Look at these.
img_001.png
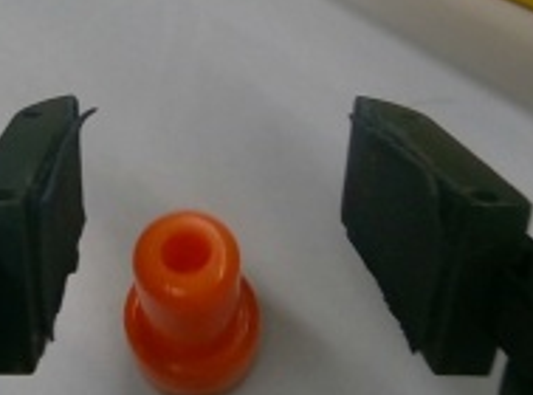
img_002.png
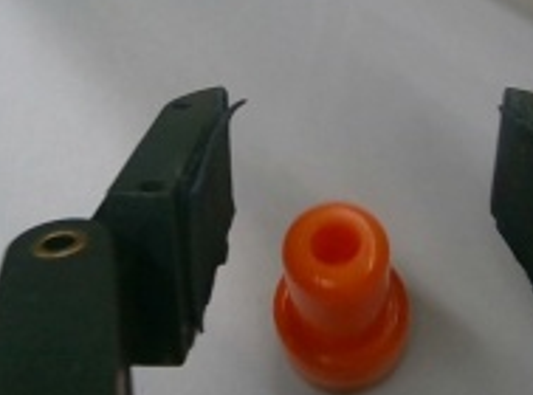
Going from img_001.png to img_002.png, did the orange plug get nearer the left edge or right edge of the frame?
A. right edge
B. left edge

A

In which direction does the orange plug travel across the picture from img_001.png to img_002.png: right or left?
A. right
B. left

A

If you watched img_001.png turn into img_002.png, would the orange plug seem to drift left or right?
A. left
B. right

B

